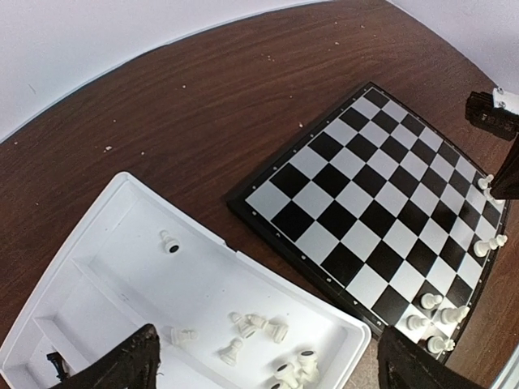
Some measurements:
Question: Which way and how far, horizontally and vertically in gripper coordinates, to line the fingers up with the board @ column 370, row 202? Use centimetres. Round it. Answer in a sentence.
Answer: The alignment correction needed for the board @ column 370, row 202 in the gripper frame is 11 centimetres right and 3 centimetres down.

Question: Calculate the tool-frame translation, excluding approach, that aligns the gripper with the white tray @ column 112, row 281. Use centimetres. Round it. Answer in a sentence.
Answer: To center the white tray @ column 112, row 281 on the tool axis, the gripper moves 16 centimetres left and 9 centimetres down.

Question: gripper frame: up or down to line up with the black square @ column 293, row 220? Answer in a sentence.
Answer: In the gripper frame, the vertical direction toward the black square @ column 293, row 220 is down.

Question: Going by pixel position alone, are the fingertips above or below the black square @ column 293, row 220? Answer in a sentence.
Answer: The fingertips appear below the black square @ column 293, row 220 in the photo.

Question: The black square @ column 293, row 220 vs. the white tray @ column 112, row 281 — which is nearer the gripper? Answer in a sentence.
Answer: Out of the black square @ column 293, row 220 and the white tray, the TCP is closer to the black square.

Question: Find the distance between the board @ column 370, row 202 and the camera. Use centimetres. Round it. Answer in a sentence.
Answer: The depth of the board is 27 centimetres.

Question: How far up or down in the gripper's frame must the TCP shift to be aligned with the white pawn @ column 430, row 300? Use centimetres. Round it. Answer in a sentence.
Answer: The TCP, moving up or down in the end effector's frame to center on the white pawn @ column 430, row 300, needs to go 9 centimetres down.

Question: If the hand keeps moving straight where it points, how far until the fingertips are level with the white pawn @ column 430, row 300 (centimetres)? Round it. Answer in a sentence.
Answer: The along-axis distance from the fingertips to the white pawn @ column 430, row 300 works out to 10 centimetres.

